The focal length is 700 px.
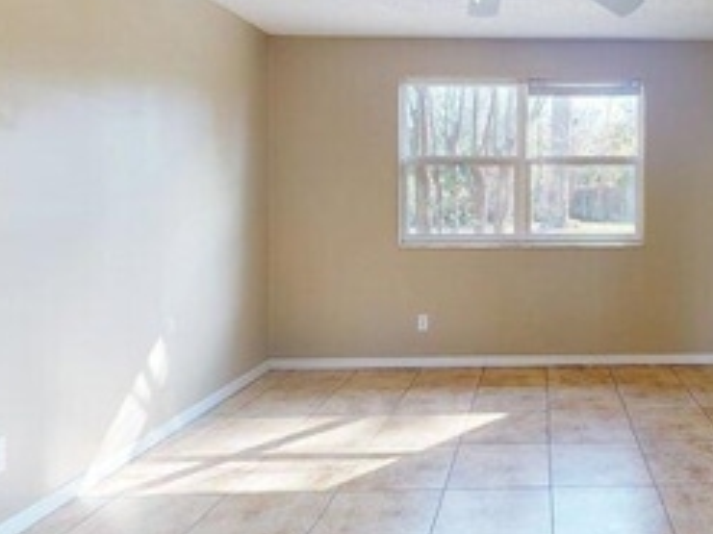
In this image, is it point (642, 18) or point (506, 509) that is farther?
point (642, 18)

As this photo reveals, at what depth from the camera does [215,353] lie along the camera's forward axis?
4887 millimetres

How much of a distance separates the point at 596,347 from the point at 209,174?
9.67 ft

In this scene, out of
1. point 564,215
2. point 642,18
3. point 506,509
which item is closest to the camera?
point 506,509

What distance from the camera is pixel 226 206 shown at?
4986mm

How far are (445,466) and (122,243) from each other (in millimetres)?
1899

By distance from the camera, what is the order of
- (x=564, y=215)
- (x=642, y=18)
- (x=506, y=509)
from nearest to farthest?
(x=506, y=509) < (x=642, y=18) < (x=564, y=215)

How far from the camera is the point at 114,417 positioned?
12.7ft

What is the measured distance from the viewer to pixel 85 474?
3.67 m

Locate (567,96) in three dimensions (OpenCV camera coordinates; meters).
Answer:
(1.59, -1.29, 5.05)

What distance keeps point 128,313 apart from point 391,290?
202cm

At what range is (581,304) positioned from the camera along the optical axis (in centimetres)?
515

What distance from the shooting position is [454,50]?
5.18 m

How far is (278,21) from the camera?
16.4 feet

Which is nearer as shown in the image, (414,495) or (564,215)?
(414,495)

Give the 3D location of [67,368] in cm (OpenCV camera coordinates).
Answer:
(-113, 40, 351)

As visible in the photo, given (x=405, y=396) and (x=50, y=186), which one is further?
(x=405, y=396)

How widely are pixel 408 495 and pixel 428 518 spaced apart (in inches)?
9.9

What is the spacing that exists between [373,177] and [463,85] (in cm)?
97

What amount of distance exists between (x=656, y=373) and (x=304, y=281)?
2696 millimetres

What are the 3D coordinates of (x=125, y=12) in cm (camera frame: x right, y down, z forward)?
(-105, -125, 376)

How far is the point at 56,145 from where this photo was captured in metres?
3.35

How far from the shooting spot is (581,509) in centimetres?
287
